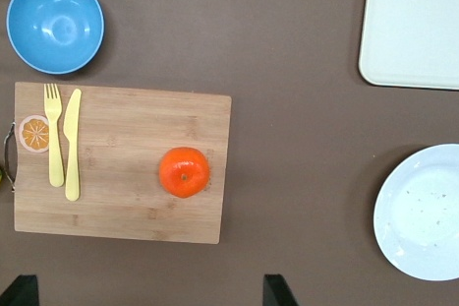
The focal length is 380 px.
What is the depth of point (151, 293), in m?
0.632
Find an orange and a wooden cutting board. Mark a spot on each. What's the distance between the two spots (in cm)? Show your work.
Orange: pixel (185, 169), depth: about 53.5 cm
Wooden cutting board: pixel (128, 125), depth: about 58.3 cm
Offset in the image plane: about 10.7 cm
Depth offset = 58.3 - 53.5 = 4.8 cm
Distance = sqrt(offset in the image plane^2 + depth offset^2) = sqrt(10.7^2 + 4.8^2) = 11.7 cm
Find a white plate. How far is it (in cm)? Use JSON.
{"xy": [431, 203], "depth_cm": 61.7}
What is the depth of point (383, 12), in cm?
57.4
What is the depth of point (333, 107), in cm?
59.4
